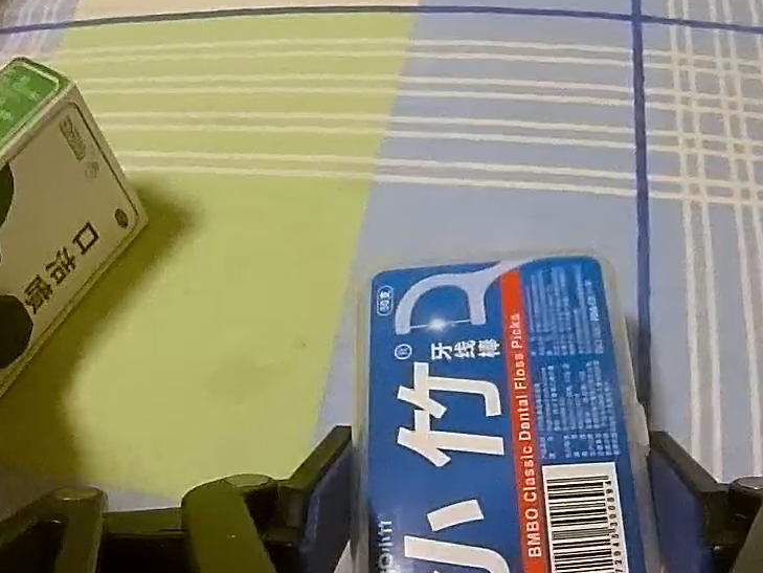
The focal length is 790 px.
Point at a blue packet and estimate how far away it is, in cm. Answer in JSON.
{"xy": [505, 515], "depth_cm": 11.9}
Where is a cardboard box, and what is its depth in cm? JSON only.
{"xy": [17, 199], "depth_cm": 16.7}
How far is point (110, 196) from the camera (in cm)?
19.5
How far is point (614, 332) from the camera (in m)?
0.140
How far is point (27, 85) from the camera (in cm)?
17.1
